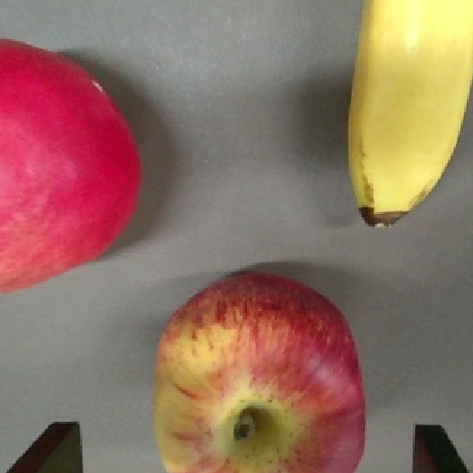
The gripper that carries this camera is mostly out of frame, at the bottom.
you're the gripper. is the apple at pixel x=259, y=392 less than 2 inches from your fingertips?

yes

